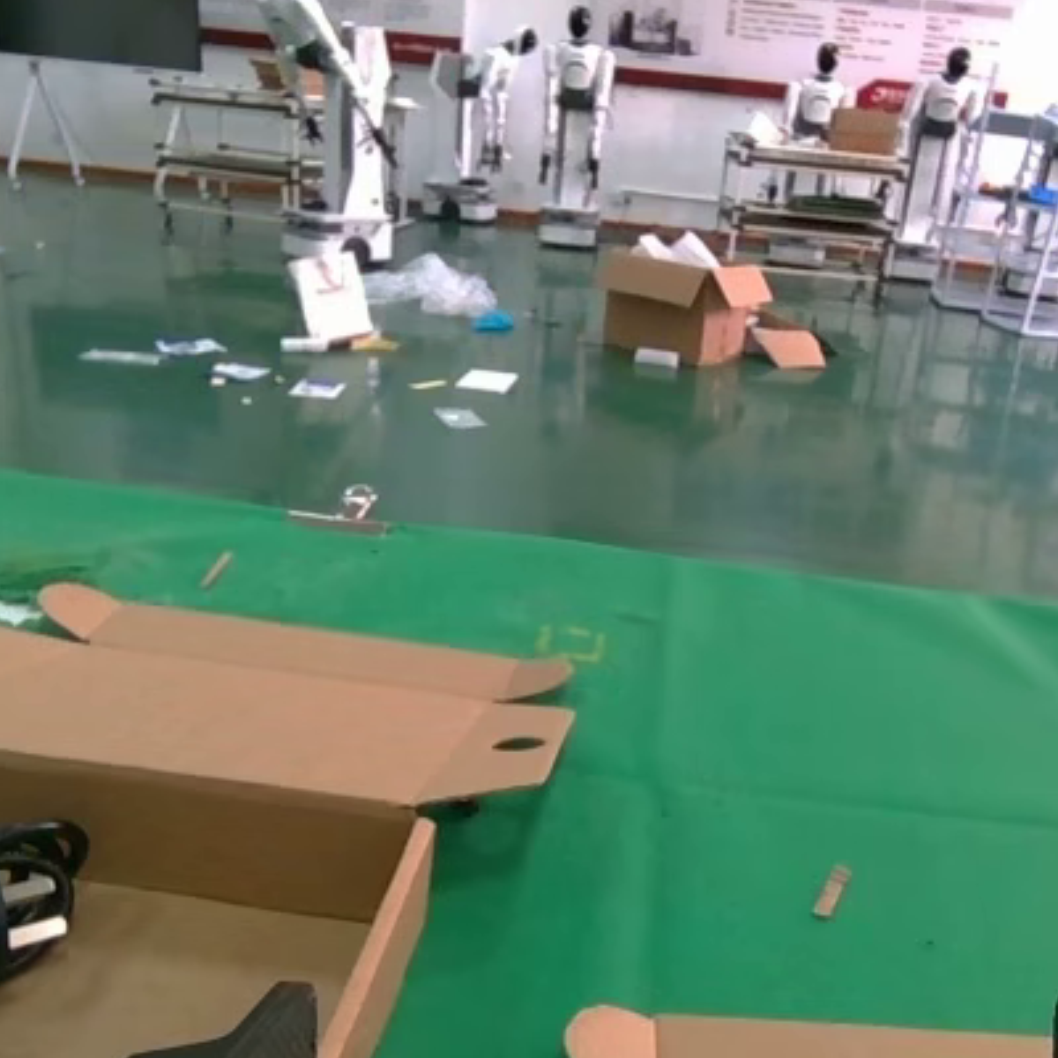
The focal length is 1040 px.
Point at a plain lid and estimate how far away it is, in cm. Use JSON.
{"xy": [138, 628], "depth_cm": 58.6}
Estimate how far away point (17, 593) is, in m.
0.608
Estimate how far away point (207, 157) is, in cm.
571.8
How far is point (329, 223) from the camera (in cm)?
520.8
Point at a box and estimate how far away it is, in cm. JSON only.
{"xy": [686, 310], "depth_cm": 398.1}
